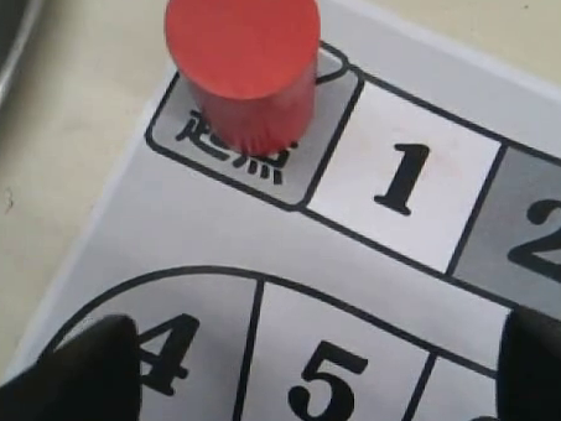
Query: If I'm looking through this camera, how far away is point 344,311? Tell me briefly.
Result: 18 cm.
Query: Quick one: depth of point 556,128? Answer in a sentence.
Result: It's 18 cm away.
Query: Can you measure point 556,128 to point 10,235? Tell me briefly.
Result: approx 17 cm
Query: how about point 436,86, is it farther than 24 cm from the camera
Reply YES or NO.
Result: NO
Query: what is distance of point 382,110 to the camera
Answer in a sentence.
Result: It's about 19 cm away.
